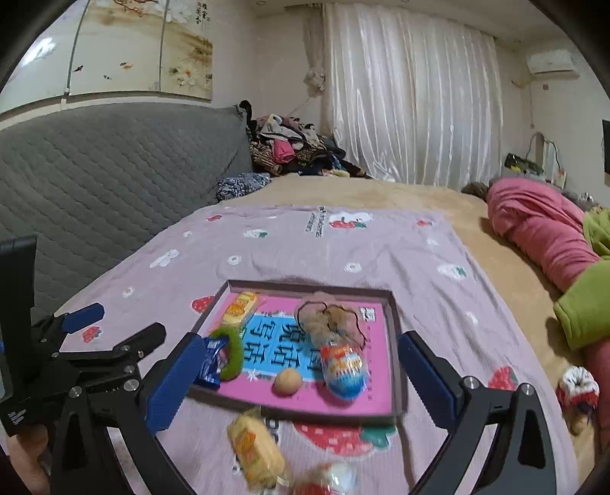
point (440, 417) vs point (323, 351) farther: point (323, 351)
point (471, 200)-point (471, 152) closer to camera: point (471, 200)
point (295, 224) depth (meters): 0.71
